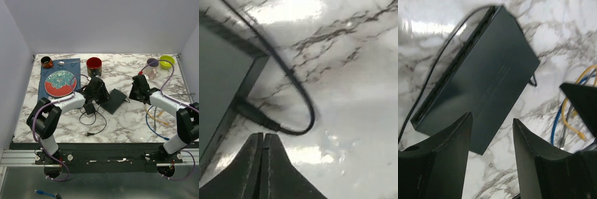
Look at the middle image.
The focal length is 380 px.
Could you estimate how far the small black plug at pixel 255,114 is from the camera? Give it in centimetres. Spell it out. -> twenty-one centimetres
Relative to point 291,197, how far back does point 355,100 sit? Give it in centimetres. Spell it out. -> eleven centimetres
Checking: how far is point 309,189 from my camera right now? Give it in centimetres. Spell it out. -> nine centimetres
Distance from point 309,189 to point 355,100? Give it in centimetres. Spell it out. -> eleven centimetres
